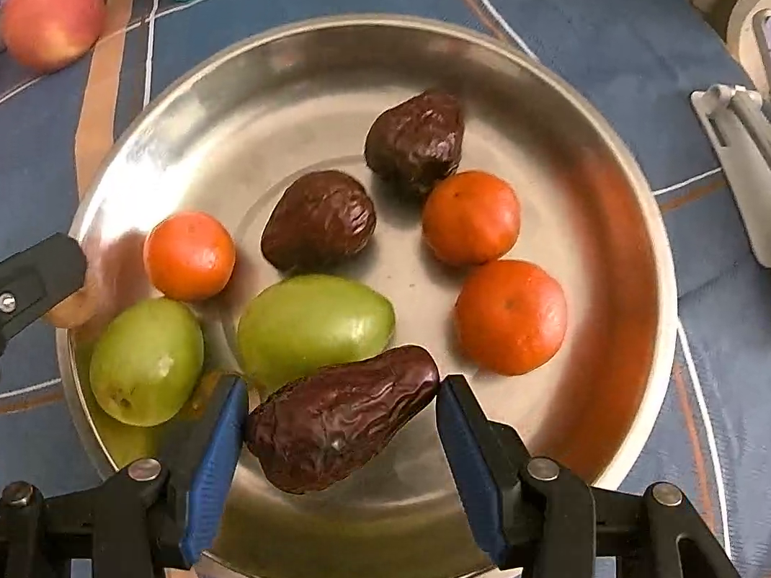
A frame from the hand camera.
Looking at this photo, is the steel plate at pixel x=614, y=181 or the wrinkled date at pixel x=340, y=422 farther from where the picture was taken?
steel plate
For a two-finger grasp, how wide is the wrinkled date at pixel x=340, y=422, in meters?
0.026
